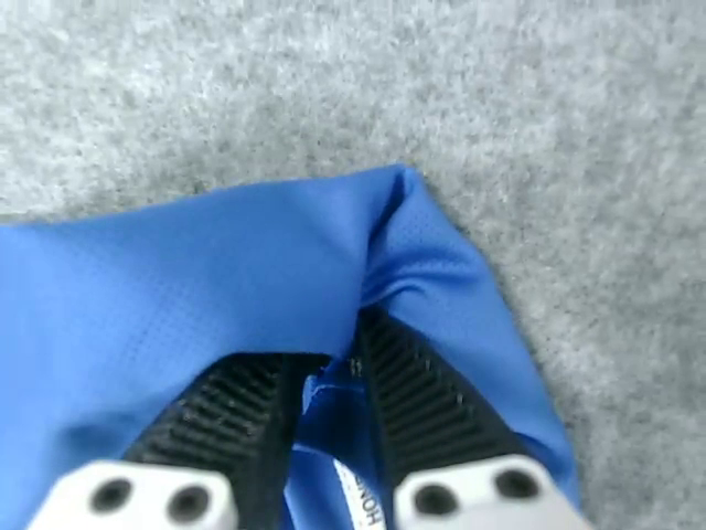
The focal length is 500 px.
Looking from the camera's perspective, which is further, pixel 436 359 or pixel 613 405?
pixel 613 405

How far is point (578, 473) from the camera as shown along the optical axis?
0.140 m

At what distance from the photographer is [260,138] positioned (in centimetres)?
12.1

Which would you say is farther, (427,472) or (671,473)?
(671,473)

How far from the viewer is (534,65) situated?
11.2cm

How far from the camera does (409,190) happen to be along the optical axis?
0.386ft

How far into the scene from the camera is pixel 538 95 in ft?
0.374

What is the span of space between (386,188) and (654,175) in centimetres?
6.2

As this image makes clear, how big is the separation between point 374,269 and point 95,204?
0.073m

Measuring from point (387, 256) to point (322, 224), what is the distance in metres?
0.019

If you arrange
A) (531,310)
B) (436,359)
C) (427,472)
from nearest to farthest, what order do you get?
(427,472) < (436,359) < (531,310)

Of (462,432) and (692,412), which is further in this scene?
(692,412)

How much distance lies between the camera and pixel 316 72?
0.380ft

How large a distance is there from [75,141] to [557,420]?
0.452 feet

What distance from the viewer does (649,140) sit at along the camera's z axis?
0.115m

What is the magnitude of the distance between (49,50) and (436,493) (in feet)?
0.414

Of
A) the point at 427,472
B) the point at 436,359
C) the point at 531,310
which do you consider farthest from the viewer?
the point at 531,310

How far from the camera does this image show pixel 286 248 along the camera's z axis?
112 millimetres

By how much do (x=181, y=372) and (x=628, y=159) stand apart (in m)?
0.113

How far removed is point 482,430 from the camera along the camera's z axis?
0.288ft

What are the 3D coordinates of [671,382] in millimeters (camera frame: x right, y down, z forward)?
(85, 33, 131)

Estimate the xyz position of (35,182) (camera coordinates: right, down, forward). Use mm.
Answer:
(-79, -19, 128)

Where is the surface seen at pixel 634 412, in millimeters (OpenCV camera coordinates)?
(77, 41, 134)
